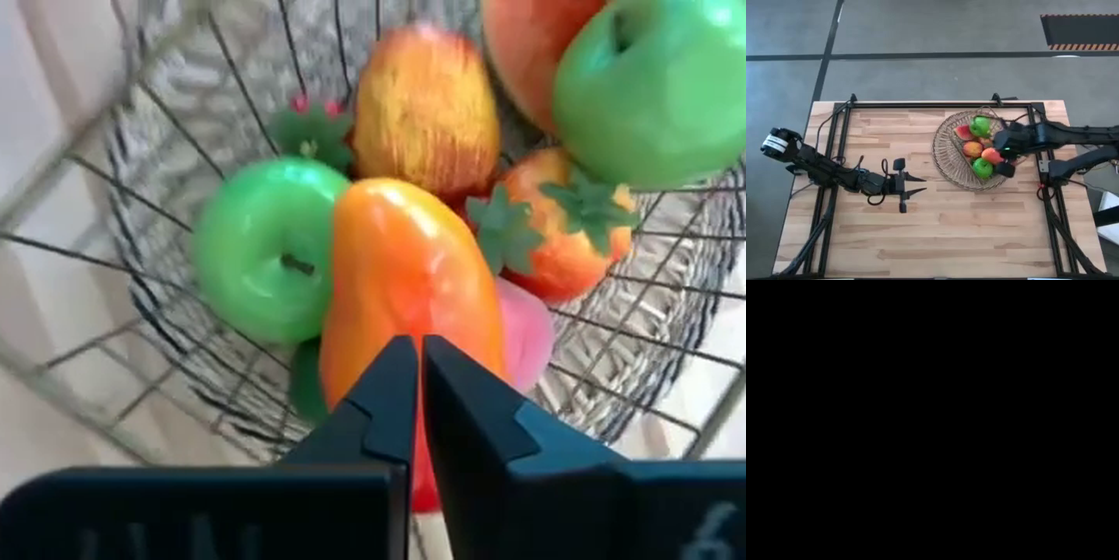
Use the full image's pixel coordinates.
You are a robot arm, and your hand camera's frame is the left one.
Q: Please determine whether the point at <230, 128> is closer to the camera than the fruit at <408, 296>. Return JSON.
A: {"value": false}
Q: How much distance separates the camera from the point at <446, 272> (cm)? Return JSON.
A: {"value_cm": 16}
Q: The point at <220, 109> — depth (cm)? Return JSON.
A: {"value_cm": 26}
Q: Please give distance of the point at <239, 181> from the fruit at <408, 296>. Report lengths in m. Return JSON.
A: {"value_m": 0.09}
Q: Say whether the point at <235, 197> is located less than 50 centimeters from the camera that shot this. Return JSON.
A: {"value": true}
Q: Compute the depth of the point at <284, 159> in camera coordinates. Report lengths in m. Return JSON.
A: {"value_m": 0.21}
